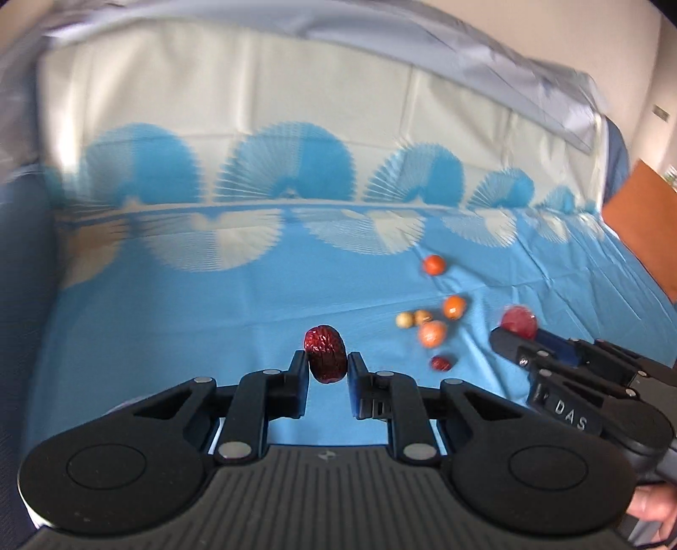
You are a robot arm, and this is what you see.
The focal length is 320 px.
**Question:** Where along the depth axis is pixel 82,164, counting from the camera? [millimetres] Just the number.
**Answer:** 388

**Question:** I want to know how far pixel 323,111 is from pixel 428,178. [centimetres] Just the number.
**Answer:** 28.3

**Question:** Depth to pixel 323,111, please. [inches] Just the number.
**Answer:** 19.9

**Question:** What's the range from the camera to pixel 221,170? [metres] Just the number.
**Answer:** 0.507

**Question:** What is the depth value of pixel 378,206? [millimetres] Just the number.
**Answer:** 647

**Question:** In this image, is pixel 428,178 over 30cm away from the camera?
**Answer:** Yes

